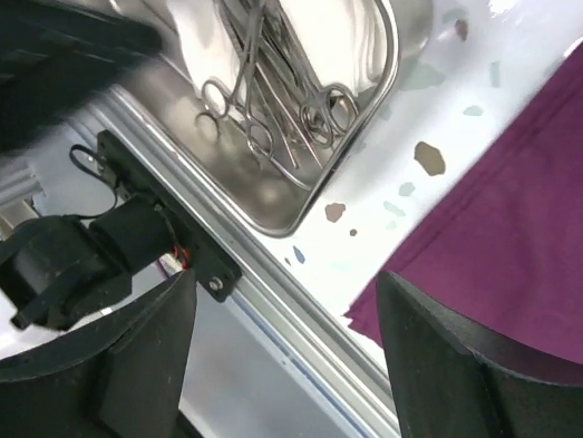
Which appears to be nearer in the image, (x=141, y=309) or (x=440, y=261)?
(x=141, y=309)

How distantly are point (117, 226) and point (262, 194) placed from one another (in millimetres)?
162

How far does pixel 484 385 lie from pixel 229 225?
1.055 ft

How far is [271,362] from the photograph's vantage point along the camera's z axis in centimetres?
45.7

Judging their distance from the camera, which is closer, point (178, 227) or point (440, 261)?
point (440, 261)

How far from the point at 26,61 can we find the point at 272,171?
17.1 cm

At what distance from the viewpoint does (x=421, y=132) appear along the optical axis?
0.211 meters

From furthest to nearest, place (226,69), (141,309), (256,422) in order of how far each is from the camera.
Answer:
(256,422)
(226,69)
(141,309)

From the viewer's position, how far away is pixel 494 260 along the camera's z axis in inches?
8.54

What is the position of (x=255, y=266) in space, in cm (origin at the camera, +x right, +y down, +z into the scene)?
(-3.1, 4.2, 38.3)

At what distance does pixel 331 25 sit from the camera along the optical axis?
8.32 inches

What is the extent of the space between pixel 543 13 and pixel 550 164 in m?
0.057

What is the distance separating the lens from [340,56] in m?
0.217

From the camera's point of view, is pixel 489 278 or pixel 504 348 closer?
pixel 504 348

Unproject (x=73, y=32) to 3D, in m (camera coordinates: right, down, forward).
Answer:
(-0.076, -0.064, 0.151)

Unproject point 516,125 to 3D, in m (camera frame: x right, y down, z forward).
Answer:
(0.092, -0.038, 0.178)

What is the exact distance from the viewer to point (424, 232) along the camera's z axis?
238 mm

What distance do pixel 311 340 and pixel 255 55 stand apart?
0.797 ft

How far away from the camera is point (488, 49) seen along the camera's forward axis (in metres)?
0.173

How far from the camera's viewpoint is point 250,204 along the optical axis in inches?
11.05

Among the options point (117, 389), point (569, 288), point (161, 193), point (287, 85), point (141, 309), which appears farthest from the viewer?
point (161, 193)

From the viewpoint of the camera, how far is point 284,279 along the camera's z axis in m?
0.363

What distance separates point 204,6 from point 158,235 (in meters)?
0.215
